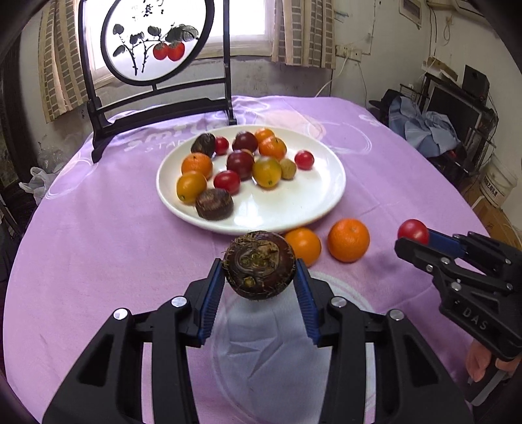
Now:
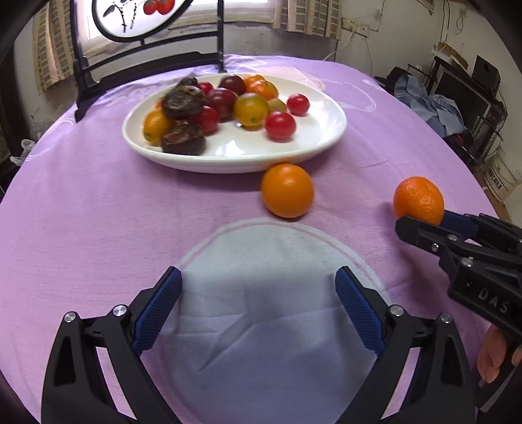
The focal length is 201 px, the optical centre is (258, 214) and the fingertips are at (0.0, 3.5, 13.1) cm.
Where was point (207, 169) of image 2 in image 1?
[238, 232]
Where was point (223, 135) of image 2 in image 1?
[245, 194]
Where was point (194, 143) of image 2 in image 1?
[226, 208]
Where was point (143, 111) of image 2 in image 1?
[170, 167]
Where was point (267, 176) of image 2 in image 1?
[287, 239]
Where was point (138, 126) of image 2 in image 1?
[168, 183]
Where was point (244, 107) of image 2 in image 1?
[261, 171]
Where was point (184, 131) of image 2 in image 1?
[216, 197]
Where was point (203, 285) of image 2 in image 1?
[244, 319]
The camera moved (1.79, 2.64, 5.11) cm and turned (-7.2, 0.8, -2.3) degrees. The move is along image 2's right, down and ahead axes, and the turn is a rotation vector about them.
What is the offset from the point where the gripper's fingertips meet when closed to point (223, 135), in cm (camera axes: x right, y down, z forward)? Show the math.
In image 1: (245, 194)
Lens distortion: too large to triangulate
Estimated depth: about 19.7 cm
Right of the camera: about -3.7 cm
Down from the camera: about -8.3 cm
From the fingertips = (right, down, depth) - fingertips = (-3.7, -8.3, 19.7) - (0.0, 3.5, 13.1) = (-3.7, -11.8, 6.6) cm
Between the fingers? no
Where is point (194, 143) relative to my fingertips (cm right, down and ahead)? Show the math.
In image 1: (226, 208)
Lens distortion: too large to triangulate
Estimated depth: about 16.0 cm
Right of the camera: about -5.5 cm
Down from the camera: about -6.2 cm
From the fingertips = (right, down, depth) - fingertips = (-5.5, -6.2, 16.0) - (0.0, 3.5, 13.1) = (-5.5, -9.7, 2.9) cm
Between the fingers? no
